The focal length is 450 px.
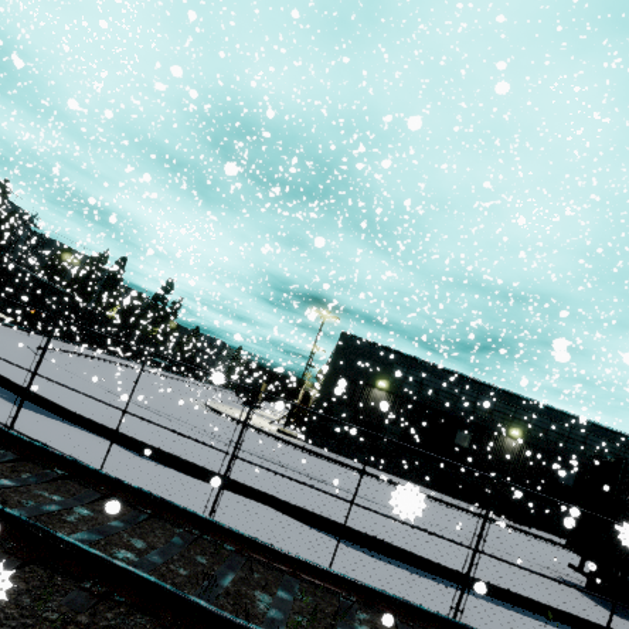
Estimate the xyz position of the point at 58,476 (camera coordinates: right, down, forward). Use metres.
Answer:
(-3.27, 2.11, 5.55)

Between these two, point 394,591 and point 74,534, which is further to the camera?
point 394,591

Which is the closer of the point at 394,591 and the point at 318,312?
the point at 394,591

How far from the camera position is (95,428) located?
10177 mm

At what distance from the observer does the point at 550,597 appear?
9.24 meters

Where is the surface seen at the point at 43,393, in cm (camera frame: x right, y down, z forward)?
(-702, 211, 1148)

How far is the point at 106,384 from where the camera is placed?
2259 centimetres

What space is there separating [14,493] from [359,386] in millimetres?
26518

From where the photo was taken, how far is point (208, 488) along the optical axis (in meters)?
8.58

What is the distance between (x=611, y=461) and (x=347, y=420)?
62.1 ft

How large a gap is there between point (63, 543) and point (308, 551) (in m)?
4.26

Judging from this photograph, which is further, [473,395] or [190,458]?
[473,395]

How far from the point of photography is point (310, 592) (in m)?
4.85

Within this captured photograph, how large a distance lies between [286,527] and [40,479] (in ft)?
13.8

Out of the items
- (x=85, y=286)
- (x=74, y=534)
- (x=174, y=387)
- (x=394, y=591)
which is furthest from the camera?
(x=85, y=286)

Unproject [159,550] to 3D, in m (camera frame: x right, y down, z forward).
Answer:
(-1.65, 2.54, 4.55)

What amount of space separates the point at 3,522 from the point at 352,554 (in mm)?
5708

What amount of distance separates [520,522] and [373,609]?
2657 centimetres

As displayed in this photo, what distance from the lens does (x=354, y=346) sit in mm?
30887

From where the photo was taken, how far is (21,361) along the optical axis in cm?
1659

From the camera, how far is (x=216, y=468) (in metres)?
9.91

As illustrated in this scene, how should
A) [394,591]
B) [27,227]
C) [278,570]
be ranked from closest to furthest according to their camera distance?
[278,570], [394,591], [27,227]

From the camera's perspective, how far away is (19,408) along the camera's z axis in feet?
24.8
